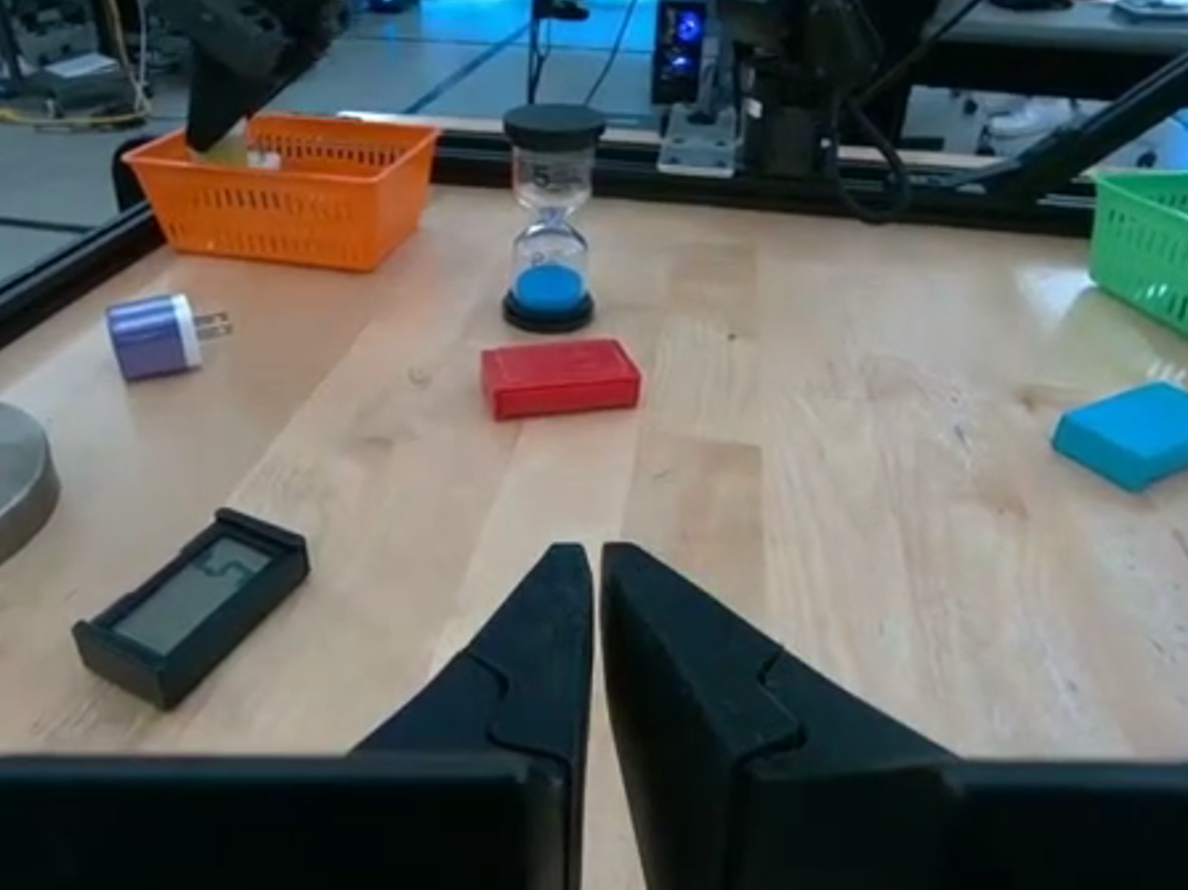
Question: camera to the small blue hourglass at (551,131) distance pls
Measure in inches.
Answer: ~14.6 inches

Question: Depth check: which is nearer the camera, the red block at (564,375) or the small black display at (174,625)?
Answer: the small black display

